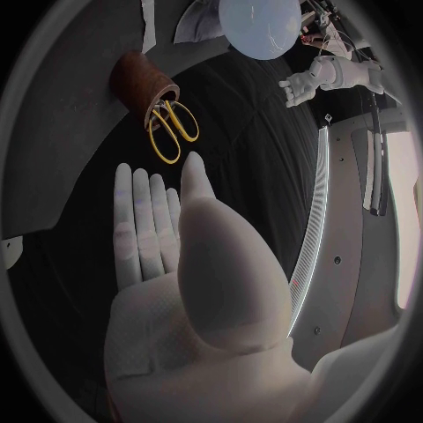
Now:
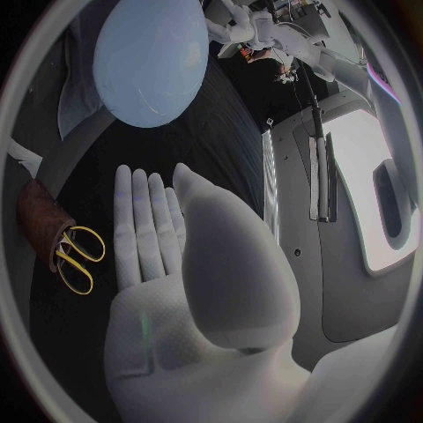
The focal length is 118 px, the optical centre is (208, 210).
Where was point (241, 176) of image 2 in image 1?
[295, 162]
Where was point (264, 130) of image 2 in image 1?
[322, 126]
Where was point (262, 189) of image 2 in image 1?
[312, 185]
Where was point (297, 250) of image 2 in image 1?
[337, 258]
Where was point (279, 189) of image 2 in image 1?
[330, 188]
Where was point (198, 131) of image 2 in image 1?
[260, 105]
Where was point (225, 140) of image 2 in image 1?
[283, 121]
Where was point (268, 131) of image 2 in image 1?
[325, 128]
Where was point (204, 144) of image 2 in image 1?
[264, 118]
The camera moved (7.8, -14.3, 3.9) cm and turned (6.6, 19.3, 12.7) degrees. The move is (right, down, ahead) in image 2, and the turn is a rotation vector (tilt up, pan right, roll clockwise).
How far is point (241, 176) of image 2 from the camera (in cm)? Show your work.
Same point in image 1: (295, 162)
Lens distortion: too large to triangulate
Depth ~ 148.2 cm
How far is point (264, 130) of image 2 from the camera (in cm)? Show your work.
Same point in image 1: (322, 126)
Lens distortion: too large to triangulate
Depth ~ 266.9 cm
